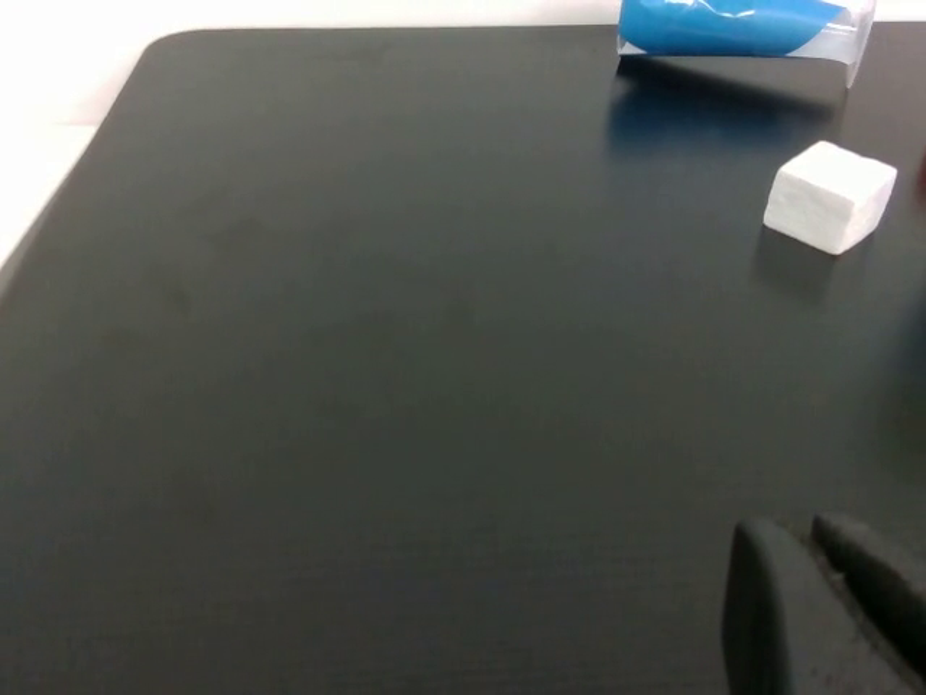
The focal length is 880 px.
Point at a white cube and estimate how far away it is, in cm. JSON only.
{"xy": [828, 196], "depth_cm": 35.8}
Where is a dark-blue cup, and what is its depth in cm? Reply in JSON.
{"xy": [731, 23], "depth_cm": 49.5}
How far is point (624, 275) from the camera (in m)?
0.354
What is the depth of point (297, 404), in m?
0.290
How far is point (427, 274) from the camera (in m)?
0.353
